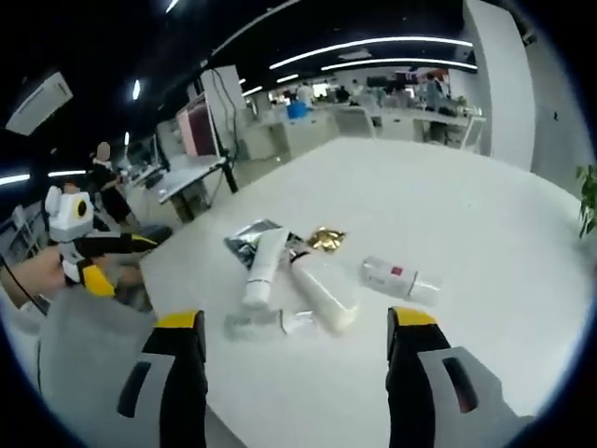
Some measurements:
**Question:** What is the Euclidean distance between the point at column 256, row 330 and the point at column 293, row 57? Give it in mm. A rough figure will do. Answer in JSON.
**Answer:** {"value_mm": 5545}

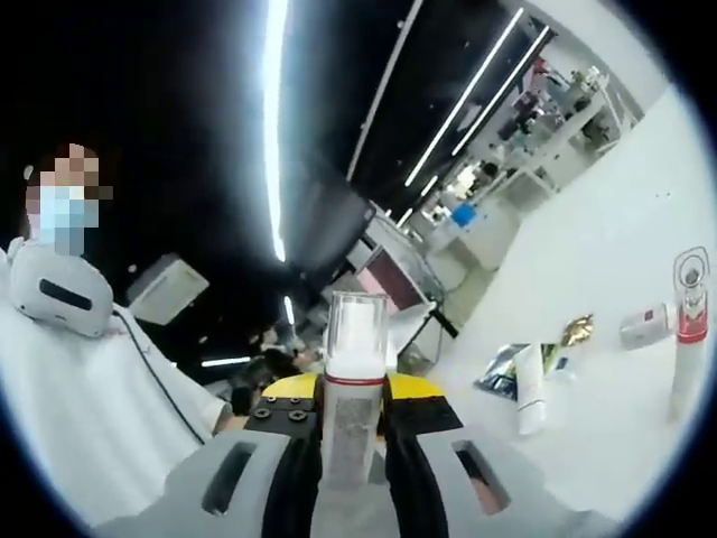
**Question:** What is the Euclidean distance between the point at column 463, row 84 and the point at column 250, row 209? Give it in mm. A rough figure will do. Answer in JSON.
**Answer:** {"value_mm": 4332}

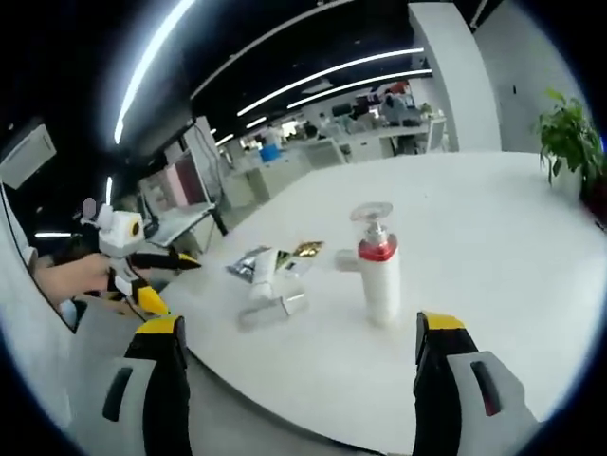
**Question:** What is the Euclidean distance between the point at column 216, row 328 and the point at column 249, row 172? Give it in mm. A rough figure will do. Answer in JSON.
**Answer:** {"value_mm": 3479}

